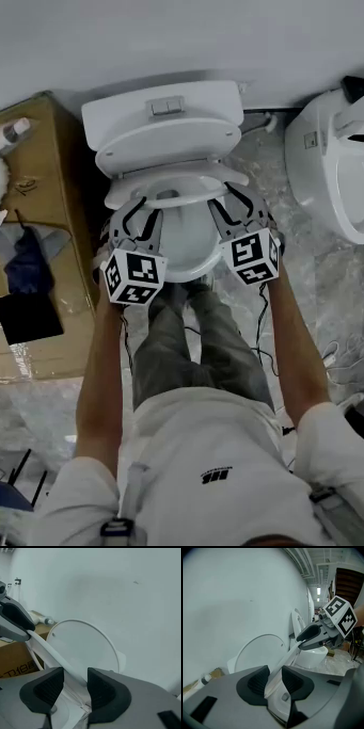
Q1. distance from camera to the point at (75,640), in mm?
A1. 264mm

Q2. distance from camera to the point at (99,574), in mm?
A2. 340mm

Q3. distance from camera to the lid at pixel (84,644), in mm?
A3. 254mm

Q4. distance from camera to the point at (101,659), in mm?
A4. 239mm

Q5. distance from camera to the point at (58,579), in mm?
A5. 444mm

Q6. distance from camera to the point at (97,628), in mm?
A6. 222mm

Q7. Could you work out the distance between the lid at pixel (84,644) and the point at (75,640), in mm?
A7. 36mm

